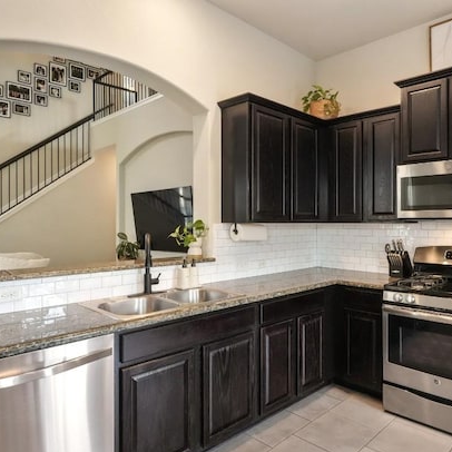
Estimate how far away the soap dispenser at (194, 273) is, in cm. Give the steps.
Edges: (193, 259), (194, 287)
Physical size ≈ 21.2 cm
Size in the image = √((194 - 193)² + (287 - 259)²) = 28 px
Focal length ≈ 380 px
Distance = focal length · physical size / size in the image = 380 · 21.2 / 28 = 287.7 cm
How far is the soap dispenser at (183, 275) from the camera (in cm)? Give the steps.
Edges: (185, 257), (184, 289)
Physical size ≈ 23.7 cm
Size in the image = √((185 - 184)² + (289 - 257)²) = 32 px
Distance = focal length · physical size / size in the image = 380 · 23.7 / 32 = 281.4 cm
